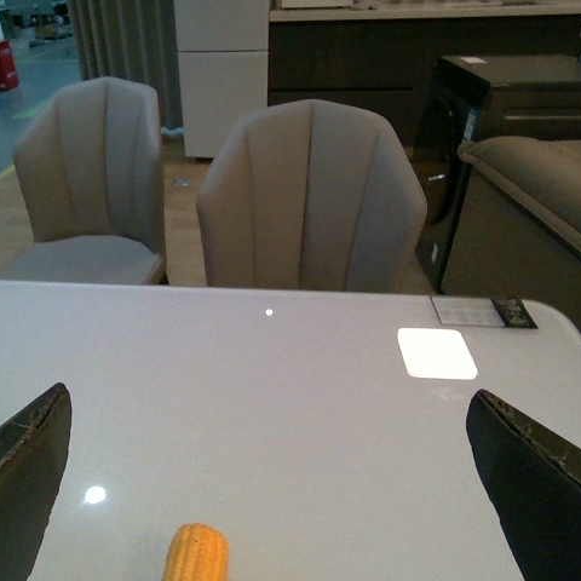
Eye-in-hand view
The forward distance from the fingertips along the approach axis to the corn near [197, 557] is 0.137 meters.
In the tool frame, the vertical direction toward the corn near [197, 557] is down.
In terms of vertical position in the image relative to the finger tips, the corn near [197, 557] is further down.
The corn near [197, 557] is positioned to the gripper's left.
